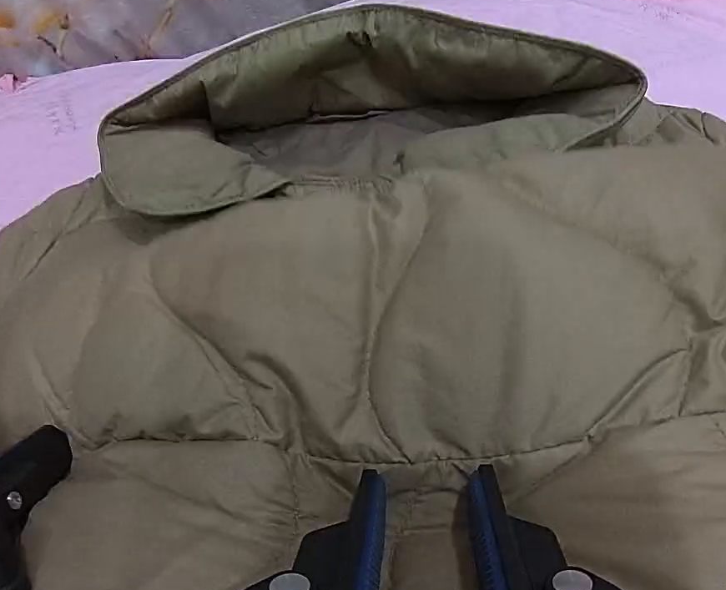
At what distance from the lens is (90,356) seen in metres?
0.158

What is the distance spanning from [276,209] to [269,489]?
95mm

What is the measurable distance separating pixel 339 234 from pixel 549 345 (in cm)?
7.2

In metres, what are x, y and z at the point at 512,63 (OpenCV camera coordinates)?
(0.057, -0.096, 0.189)

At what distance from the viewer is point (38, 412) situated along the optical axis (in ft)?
0.507

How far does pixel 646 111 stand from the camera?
0.197 meters

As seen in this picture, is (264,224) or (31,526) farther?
(264,224)

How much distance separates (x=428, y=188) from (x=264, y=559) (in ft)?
0.389

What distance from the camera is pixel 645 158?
152 millimetres

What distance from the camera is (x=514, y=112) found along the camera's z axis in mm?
206

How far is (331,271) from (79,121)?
40.6cm

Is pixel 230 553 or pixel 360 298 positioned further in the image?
pixel 360 298

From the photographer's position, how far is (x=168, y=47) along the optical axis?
51.5 cm

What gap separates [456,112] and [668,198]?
0.114 metres

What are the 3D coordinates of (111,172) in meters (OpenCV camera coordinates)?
(-0.129, -0.065, 0.238)

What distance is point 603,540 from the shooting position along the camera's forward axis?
89 mm

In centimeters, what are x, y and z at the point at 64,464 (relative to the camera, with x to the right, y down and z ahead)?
(-9.8, 5.0, 14.0)

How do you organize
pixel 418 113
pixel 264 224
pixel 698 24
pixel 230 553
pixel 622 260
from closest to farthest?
pixel 230 553
pixel 622 260
pixel 264 224
pixel 418 113
pixel 698 24

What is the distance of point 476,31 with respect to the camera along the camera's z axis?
0.194m

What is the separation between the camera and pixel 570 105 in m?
0.185

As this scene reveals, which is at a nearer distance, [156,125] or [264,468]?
[264,468]

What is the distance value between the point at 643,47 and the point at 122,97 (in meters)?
0.451

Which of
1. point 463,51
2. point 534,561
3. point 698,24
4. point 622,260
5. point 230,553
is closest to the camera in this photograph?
point 534,561
